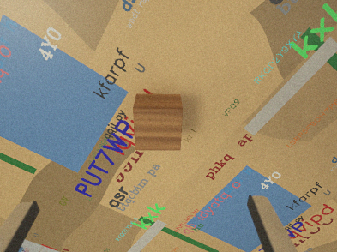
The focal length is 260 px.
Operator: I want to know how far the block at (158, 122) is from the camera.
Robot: 16.3 centimetres
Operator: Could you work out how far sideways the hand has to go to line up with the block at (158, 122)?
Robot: right: 0.4 centimetres
